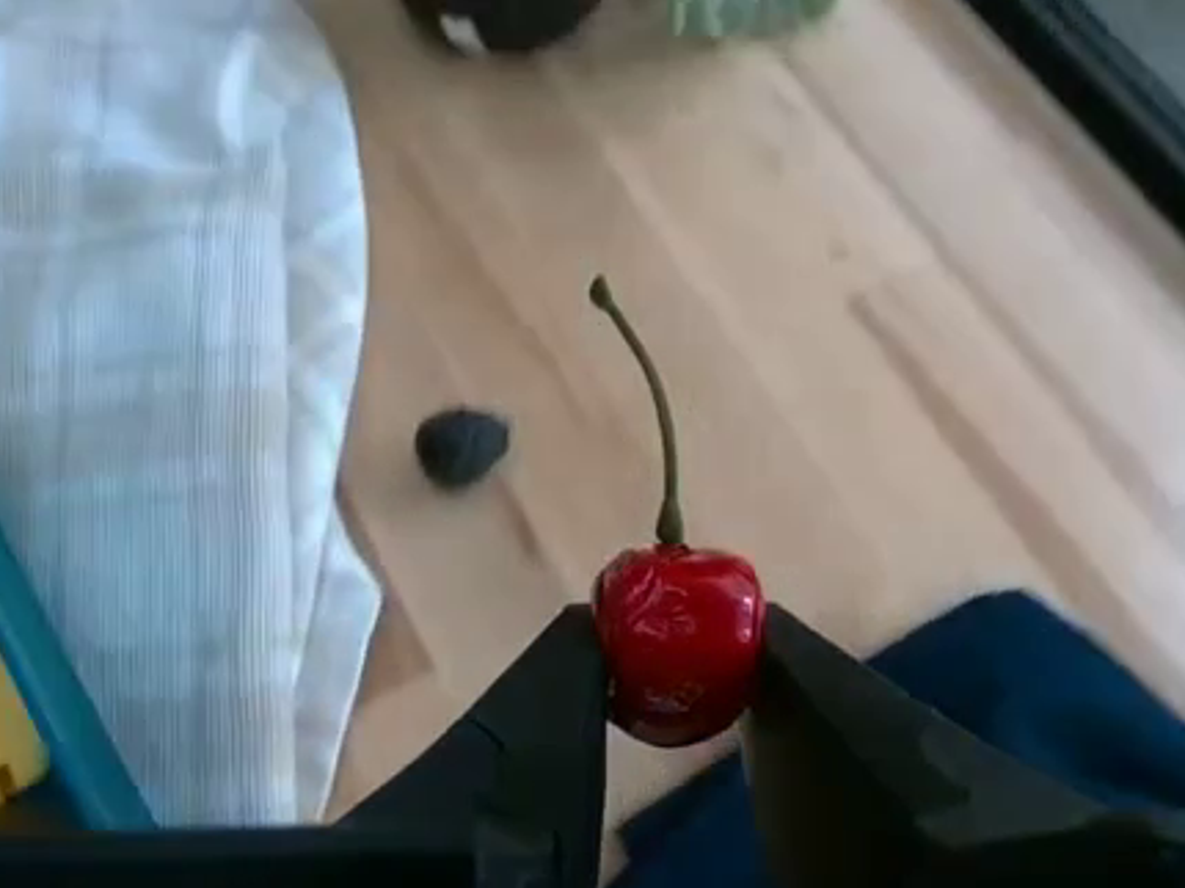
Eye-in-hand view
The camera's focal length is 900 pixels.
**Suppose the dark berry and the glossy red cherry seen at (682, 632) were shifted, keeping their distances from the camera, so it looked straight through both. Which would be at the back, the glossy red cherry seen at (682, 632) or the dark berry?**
The dark berry.

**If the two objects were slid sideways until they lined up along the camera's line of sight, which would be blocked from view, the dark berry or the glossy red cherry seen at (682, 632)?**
The dark berry.

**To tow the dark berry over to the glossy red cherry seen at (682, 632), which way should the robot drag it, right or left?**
Right.

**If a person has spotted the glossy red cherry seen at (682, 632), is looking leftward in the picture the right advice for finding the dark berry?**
Yes.

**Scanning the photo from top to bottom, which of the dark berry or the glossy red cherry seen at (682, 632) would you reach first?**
The dark berry.

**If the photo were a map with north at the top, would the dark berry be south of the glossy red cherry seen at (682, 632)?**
No.

